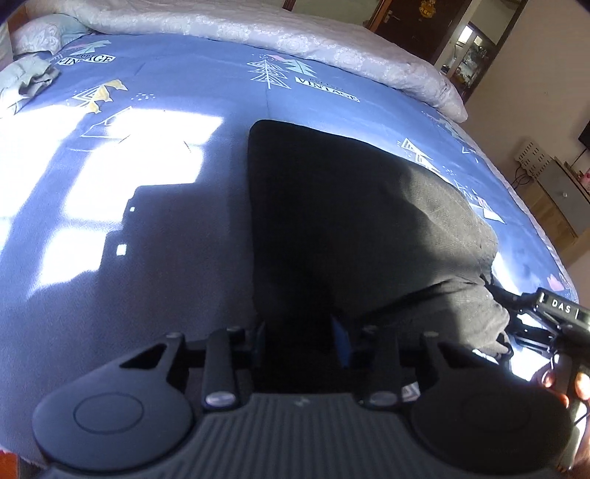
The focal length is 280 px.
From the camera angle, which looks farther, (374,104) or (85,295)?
(374,104)

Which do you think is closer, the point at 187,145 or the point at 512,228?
the point at 187,145

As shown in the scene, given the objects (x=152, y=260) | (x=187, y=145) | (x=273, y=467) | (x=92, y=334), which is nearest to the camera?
(x=273, y=467)

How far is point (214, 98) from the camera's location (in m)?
0.349

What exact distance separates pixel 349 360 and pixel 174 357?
62mm

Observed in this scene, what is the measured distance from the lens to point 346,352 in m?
0.101

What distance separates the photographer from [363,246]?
0.540ft

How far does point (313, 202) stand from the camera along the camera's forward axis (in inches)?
7.11

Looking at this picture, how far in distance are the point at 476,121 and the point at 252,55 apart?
1.845 metres

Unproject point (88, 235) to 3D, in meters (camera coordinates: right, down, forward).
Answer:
(-0.158, -0.013, 0.159)

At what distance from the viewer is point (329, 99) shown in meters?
0.502

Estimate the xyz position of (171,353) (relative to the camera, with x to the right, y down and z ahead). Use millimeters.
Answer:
(-43, 33, 80)

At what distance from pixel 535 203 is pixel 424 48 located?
189.1cm

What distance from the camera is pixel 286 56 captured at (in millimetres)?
642

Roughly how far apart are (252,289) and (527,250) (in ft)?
1.888

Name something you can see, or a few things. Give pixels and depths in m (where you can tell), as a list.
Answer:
- pale quilt [295, 33]: 0.638 m
- pillow [37, 33]
- crumpled grey cloth [29, 74]
- blue patterned bedsheet [166, 265]: 0.171 m

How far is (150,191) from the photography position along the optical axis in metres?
0.206

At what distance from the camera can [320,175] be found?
0.634ft
